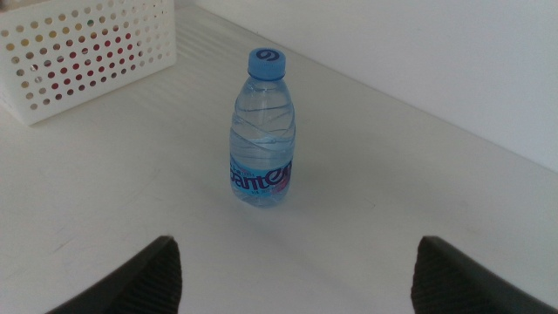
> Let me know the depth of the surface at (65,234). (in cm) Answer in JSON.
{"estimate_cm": 37.8}
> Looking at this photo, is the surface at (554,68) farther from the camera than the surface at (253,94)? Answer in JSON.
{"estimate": true}
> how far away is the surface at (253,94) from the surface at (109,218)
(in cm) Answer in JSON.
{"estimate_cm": 19.6}
